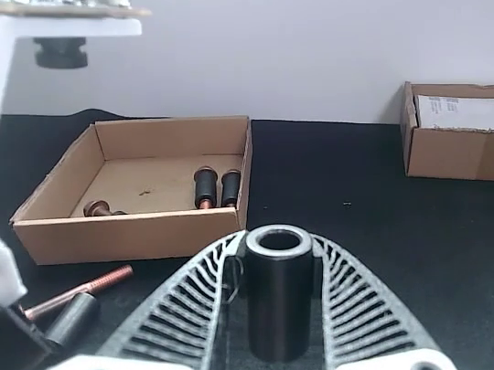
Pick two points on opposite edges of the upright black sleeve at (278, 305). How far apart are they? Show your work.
Physical span ~ 4.2 cm
Edge pixels: (278, 225), (278, 362)
Span in pixels = 362 - 225 = 137 px
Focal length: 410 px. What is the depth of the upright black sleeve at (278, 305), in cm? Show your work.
Depth = focal length * physical span / span in pixels = 410 * 4.2 / 137 = 12.6 cm
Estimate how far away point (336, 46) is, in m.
0.45
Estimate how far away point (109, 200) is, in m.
0.38
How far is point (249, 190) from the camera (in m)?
0.39
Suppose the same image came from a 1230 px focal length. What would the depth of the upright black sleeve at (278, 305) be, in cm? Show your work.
Depth = focal length * physical span / span in pixels = 1230 * 4.2 / 137 = 37.7 cm
